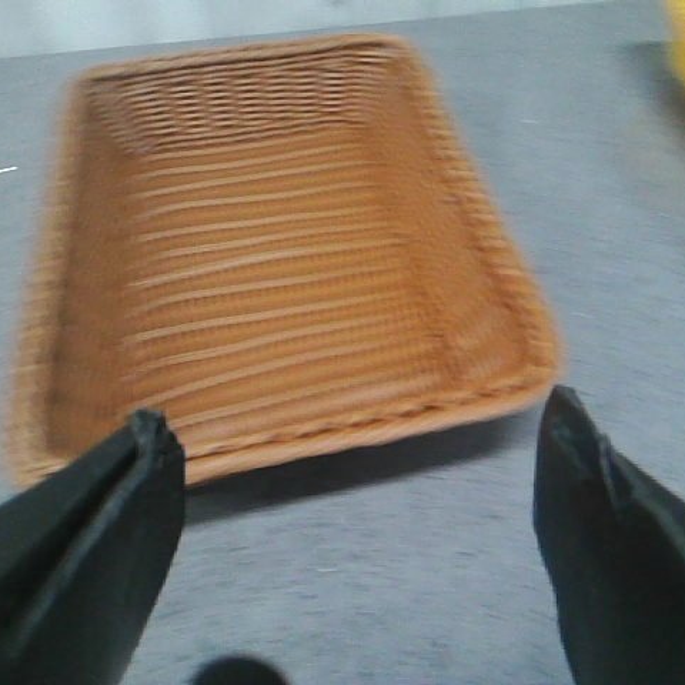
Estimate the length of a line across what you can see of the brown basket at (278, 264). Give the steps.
Physical size ≈ 24.0 cm
Edge pixels: (30, 290), (500, 226)
Apparent size = √((500 - 30)² + (290 - 226)²) = 474 px
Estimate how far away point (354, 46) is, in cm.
50.9
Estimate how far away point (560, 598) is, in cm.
10.2
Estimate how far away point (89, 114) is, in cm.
46.7
